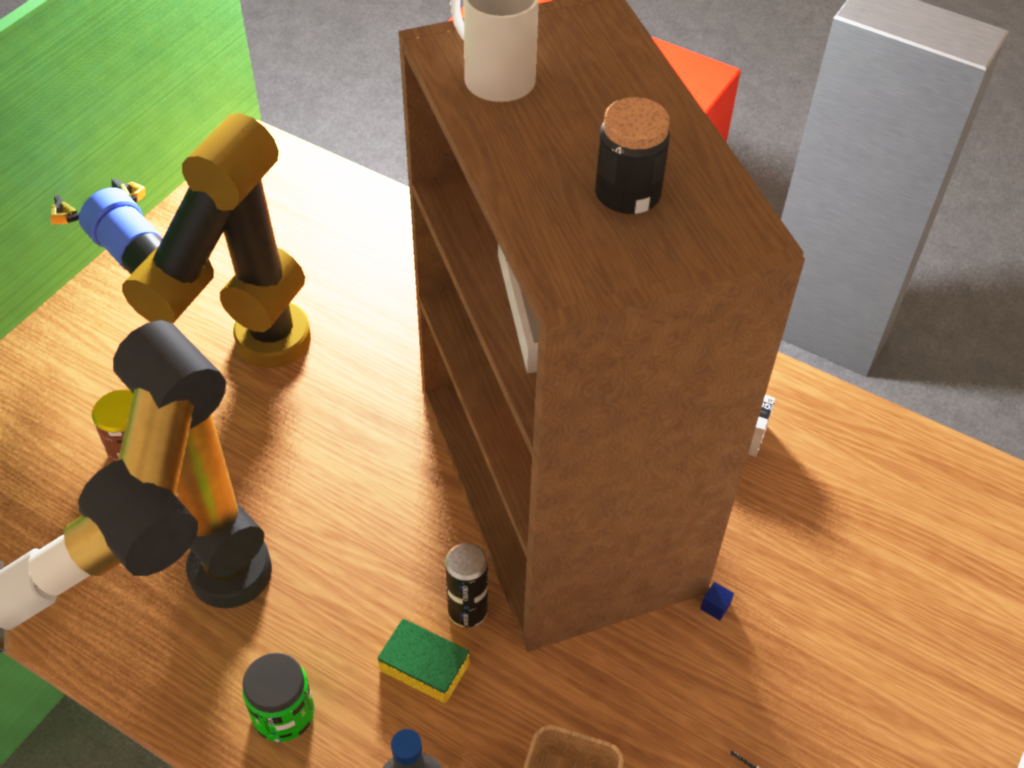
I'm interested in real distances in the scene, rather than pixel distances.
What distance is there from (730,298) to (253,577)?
2.592ft

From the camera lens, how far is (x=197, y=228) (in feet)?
5.404

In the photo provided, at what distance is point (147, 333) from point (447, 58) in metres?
0.438

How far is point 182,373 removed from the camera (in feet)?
4.160

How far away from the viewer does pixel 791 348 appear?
312.1 cm

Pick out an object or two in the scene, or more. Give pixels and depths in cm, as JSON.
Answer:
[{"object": "cube", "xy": [717, 601], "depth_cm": 160.1}, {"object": "can", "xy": [467, 584], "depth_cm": 151.0}]

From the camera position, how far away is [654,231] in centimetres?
115.9

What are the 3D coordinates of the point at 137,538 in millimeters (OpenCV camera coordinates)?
(-367, 151, 1194)

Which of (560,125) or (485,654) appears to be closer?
(560,125)

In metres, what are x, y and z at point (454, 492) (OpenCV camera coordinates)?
(-0.082, 0.155, 1.736)

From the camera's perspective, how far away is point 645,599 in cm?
158.8

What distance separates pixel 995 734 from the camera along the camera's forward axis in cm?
152.6

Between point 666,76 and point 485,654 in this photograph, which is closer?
point 666,76

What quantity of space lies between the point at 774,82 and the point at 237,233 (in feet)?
8.329

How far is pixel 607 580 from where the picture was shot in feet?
4.943

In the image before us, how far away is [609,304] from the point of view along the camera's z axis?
109.9 centimetres

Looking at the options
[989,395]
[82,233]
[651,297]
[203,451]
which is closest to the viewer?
[651,297]

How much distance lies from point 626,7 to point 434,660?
32.42 inches
